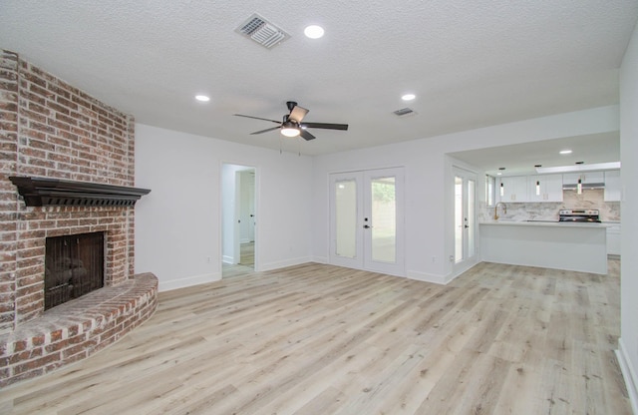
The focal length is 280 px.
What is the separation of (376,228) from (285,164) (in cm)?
243

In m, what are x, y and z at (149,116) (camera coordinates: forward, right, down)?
(3.89, -2.33, -1.25)

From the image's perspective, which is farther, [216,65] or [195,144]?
[195,144]

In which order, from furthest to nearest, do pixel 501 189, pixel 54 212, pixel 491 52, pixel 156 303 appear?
pixel 501 189, pixel 156 303, pixel 54 212, pixel 491 52

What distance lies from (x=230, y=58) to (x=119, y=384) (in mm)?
2691

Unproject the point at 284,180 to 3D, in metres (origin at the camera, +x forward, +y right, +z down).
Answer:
(6.30, -0.76, -0.61)

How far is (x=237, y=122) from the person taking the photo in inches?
162

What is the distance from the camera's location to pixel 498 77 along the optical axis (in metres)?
2.71

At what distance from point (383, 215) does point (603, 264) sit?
4251 mm

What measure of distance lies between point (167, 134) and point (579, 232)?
785cm

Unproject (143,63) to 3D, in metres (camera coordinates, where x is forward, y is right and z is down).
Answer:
(2.47, -1.53, -1.26)

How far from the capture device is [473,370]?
2312 millimetres

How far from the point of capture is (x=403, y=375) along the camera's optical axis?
2248mm

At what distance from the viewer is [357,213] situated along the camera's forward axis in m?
6.13

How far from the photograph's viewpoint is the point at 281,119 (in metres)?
4.00

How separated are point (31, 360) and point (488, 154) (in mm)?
6182

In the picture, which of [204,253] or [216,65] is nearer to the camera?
[216,65]

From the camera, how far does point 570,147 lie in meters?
4.39

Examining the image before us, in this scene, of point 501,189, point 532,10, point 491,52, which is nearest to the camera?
point 532,10

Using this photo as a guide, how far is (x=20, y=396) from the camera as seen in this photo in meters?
1.99

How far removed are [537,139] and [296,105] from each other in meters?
3.38

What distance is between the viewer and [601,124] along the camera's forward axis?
11.5ft

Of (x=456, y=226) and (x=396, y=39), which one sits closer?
(x=396, y=39)
